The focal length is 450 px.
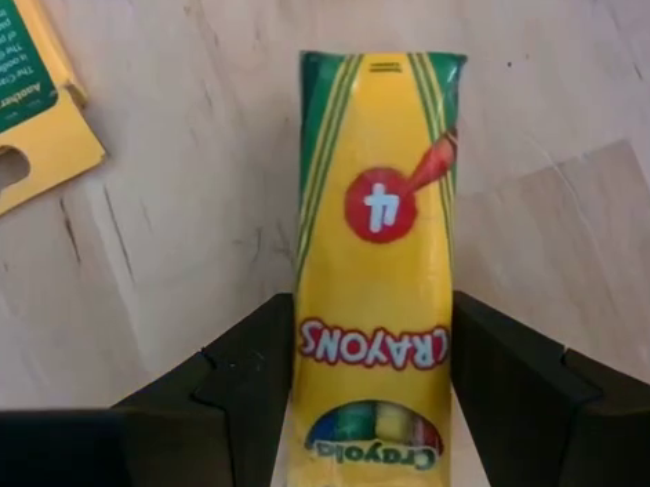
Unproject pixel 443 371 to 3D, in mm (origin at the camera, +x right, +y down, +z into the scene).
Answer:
(24, 26, 90)

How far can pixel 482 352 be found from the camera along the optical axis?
8.4 centimetres

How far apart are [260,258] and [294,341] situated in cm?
2.8

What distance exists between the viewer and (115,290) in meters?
0.119

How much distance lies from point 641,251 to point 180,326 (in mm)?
116

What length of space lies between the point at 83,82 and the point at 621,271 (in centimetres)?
14.6

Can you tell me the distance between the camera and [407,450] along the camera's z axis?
88mm

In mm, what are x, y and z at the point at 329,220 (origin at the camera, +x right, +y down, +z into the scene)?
(1, -5, 90)

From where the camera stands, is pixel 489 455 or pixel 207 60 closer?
pixel 489 455

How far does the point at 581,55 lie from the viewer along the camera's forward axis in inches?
4.27

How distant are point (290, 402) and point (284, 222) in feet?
0.143

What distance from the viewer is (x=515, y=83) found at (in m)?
0.110

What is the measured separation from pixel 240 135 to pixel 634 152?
0.098 metres

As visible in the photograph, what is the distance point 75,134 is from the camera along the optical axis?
114 mm

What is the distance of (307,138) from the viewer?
9.2cm

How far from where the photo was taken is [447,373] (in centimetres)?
9.2

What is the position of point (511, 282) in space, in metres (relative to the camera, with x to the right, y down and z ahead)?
(0.046, 0.010, 0.109)

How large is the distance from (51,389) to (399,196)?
0.343 ft

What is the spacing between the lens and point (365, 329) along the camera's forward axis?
0.088 m

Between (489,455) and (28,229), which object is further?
(28,229)

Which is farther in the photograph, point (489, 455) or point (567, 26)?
point (567, 26)
